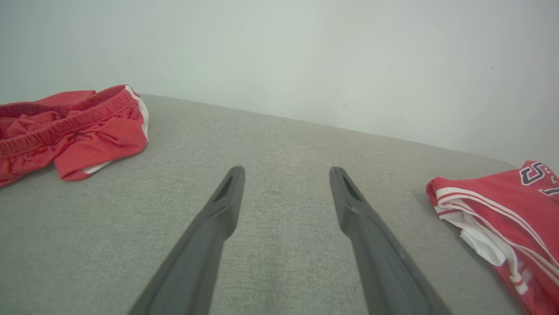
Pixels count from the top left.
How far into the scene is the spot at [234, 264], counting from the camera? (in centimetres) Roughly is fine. About 17 cm.
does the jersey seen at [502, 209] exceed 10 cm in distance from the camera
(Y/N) Y.
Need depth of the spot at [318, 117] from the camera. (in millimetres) Around 625 mm.
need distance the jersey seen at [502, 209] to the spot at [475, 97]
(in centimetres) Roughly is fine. Around 58 cm, point to point.
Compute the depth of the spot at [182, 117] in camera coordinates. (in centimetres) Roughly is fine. Approximately 34 cm.
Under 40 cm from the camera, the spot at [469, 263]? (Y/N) Y.
